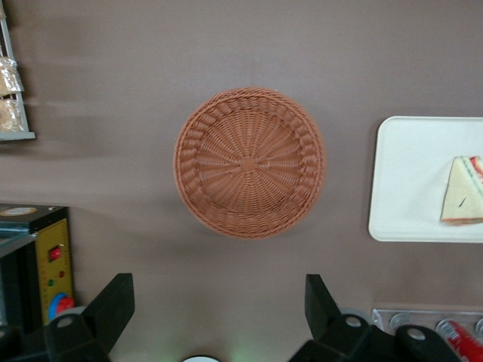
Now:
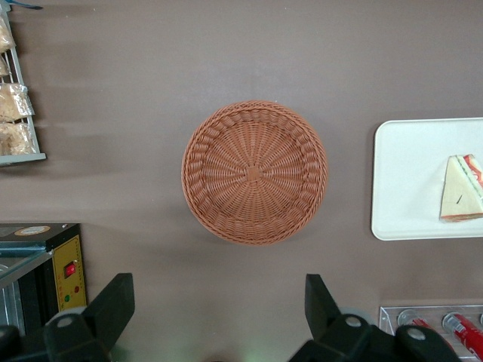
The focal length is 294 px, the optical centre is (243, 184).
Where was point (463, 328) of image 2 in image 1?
[457, 335]
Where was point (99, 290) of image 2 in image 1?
[86, 276]
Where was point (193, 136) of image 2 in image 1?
[187, 122]
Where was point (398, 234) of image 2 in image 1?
[396, 235]
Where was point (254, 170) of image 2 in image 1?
[250, 160]
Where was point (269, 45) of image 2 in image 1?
[272, 30]
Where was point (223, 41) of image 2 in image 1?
[224, 23]
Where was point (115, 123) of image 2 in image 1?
[107, 104]
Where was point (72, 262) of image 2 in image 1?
[57, 246]
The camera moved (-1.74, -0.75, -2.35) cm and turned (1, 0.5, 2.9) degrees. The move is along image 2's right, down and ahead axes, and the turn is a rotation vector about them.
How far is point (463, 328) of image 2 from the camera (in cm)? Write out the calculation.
In image 1: (457, 335)
Lens distortion: small
Without the rotation = (457, 335) rotated by (-1, -0.5, -2.9) degrees = (462, 330)
Parallax in y = 330 - 328 = 2 px, too small to triangulate
Estimated depth ≈ 65.8 cm
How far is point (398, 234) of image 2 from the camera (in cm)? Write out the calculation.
In image 1: (396, 235)
Lens distortion: small
Without the rotation = (396, 235) rotated by (-1, -0.5, -2.9) degrees = (396, 232)
Parallax in x = 396 - 398 = -2 px, too small to triangulate
Estimated depth ≈ 66.2 cm
